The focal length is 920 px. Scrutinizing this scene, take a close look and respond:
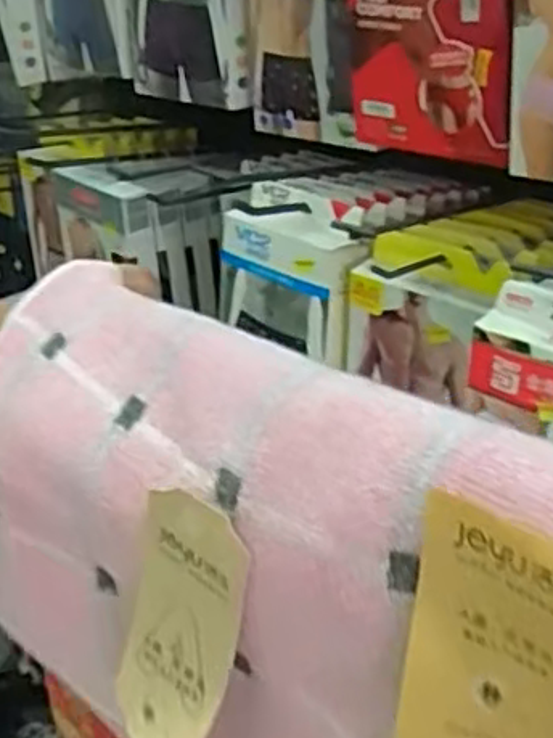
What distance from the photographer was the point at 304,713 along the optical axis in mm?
297

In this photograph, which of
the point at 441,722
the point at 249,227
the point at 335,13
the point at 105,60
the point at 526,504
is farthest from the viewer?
the point at 105,60

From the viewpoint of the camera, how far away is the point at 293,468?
0.870ft

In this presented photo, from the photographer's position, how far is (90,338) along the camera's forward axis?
364 millimetres

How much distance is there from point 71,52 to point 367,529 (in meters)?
0.842

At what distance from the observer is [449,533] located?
226 millimetres

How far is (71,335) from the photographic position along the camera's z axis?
370 millimetres

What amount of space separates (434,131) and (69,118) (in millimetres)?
752

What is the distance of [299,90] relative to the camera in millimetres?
781

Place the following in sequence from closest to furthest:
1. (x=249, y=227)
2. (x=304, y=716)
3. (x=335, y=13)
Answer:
(x=304, y=716) → (x=335, y=13) → (x=249, y=227)

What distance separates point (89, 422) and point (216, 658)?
89mm

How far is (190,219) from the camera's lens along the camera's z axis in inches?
40.82

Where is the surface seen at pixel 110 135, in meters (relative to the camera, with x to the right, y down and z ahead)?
(-0.202, -0.283, 1.110)

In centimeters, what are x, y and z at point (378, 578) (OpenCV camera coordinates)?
(2.6, 5.2, 24.4)

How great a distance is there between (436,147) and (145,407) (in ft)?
1.329

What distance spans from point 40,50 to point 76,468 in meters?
0.769

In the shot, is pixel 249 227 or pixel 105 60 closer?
pixel 249 227

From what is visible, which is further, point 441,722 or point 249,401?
point 249,401

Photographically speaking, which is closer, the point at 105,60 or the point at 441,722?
the point at 441,722

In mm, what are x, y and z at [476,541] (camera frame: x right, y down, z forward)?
(47, 39, 221)

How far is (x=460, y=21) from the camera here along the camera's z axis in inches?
23.12

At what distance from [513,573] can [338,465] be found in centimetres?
5.7

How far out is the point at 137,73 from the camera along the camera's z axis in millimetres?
887
